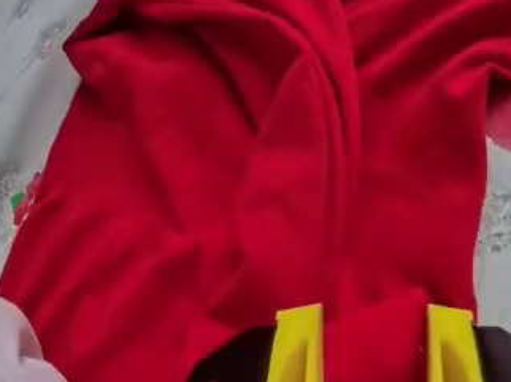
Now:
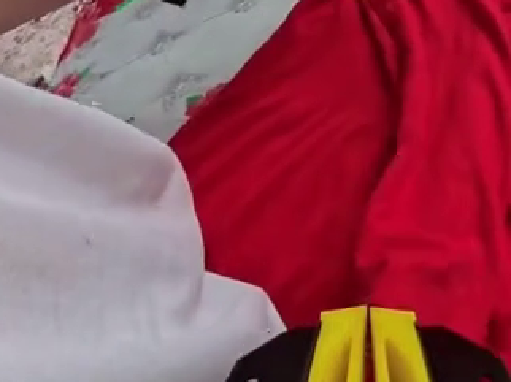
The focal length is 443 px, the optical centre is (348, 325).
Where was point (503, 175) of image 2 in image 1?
[372, 293]
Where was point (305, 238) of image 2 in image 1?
out of view
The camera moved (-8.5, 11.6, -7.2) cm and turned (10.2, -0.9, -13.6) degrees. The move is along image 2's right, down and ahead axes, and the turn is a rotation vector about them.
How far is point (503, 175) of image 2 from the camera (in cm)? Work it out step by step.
In image 1: (372, 293)
Lens distortion: too large to triangulate
Depth ≈ 25.8 cm
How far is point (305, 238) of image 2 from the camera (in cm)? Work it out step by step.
In image 1: out of view, so can't triangulate
Depth ≈ 28.6 cm
